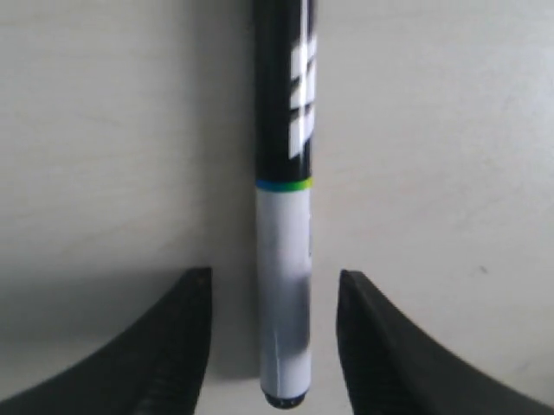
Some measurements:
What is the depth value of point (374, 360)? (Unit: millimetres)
87 millimetres.
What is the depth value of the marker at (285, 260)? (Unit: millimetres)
110 millimetres.
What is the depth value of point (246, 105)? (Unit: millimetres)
109 millimetres.
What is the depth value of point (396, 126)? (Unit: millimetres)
120 millimetres.
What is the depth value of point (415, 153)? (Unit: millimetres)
124 millimetres.
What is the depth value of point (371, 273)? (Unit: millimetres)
135 millimetres.
